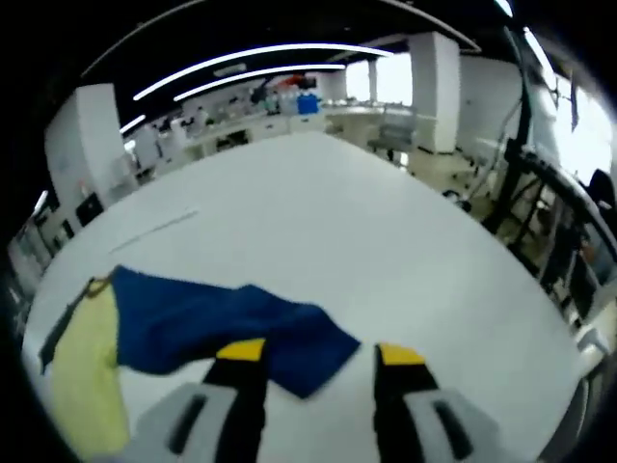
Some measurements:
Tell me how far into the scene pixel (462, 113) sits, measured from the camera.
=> Roughly 9 feet.
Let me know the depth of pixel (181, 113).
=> That's 14 feet.
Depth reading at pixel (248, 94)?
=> Estimated at 15 feet.
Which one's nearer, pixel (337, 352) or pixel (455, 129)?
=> Pixel (337, 352) is in front.
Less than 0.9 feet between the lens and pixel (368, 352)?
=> Yes.
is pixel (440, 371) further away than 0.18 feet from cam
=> Yes.
